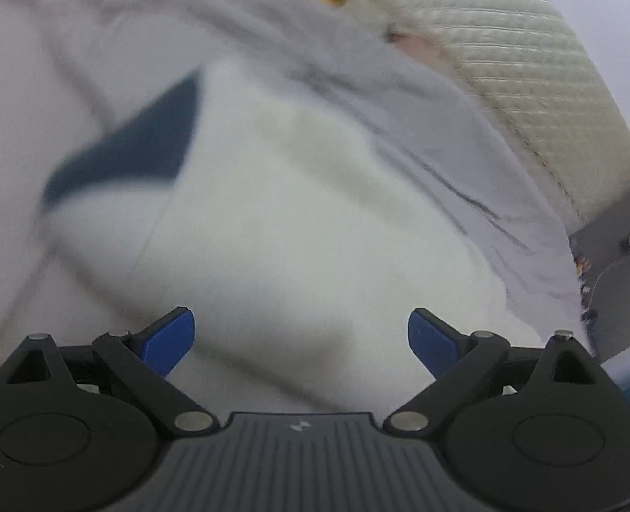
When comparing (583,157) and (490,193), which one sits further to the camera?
(583,157)

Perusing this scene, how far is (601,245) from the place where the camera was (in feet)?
3.931

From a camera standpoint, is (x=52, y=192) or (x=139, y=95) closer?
(x=52, y=192)

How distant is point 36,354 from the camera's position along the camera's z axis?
0.074 m

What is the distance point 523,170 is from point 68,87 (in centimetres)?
85.8

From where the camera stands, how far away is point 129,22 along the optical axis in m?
0.293

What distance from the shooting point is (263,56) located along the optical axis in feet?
1.527

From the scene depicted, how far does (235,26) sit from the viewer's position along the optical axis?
1.451 feet

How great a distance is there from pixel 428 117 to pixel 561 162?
67.9cm

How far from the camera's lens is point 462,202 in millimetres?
663

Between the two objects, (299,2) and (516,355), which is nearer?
(516,355)

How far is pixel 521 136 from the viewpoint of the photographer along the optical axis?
0.918m

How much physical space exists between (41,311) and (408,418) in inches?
7.03

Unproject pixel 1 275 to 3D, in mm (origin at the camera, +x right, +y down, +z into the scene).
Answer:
(-164, 15, 137)

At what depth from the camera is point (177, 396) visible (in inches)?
2.70

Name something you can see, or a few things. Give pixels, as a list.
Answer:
- garment (283, 223)

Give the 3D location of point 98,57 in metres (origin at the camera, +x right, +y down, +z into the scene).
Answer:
(-0.190, -0.171, 0.241)

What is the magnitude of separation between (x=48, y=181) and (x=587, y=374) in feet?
0.876
